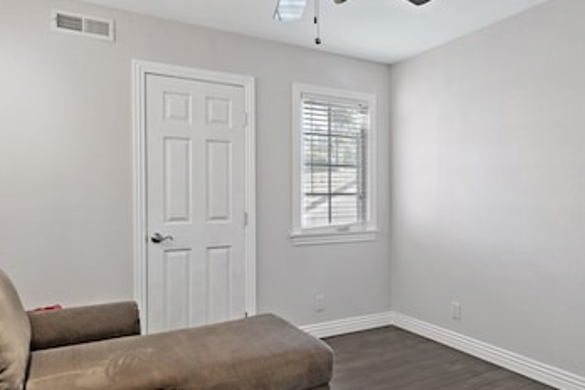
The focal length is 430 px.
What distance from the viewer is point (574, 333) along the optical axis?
2.68 m

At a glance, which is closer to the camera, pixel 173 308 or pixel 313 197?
pixel 173 308

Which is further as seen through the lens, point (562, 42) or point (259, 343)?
point (562, 42)

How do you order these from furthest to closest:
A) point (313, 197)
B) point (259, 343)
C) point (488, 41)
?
point (313, 197), point (488, 41), point (259, 343)

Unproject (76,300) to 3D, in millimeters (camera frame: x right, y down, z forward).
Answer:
(-1446, 713, 2976)

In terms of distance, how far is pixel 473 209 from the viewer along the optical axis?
341 cm

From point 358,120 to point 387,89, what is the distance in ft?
1.50

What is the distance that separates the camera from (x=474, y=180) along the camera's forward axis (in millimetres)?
3400

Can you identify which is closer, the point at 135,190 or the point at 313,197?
the point at 135,190

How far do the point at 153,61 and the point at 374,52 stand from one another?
1.92m

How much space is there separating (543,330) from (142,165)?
303 centimetres

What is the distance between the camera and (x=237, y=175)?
11.5 ft

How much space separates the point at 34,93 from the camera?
9.49 ft

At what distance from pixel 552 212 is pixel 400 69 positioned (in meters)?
2.01

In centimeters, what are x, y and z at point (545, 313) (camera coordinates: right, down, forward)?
(173, 81, 285)

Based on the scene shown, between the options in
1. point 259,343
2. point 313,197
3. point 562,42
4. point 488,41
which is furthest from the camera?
point 313,197

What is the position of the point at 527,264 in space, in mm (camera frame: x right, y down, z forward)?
(1668, 498, 2982)

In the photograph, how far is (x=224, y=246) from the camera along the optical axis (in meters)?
3.45

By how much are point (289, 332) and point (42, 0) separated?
2.62 m

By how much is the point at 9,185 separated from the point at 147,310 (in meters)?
1.20

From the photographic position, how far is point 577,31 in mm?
2699

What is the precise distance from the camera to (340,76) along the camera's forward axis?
4.00 m

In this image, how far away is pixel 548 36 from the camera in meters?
2.87
